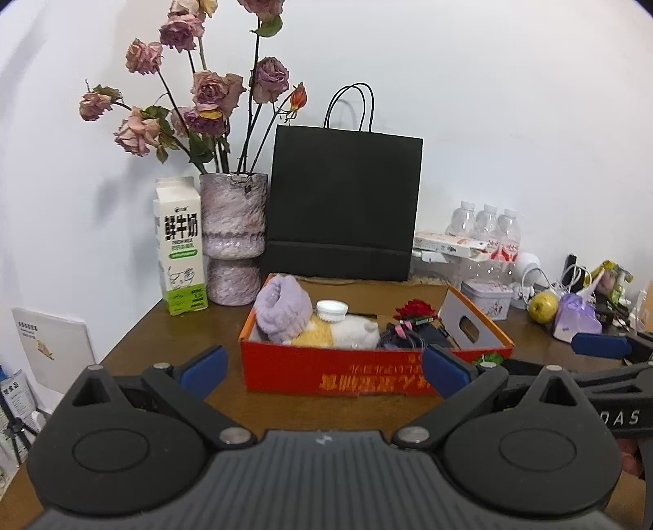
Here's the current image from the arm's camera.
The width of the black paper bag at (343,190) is 0.251 meters.
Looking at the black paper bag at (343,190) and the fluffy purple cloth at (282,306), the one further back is the black paper bag.
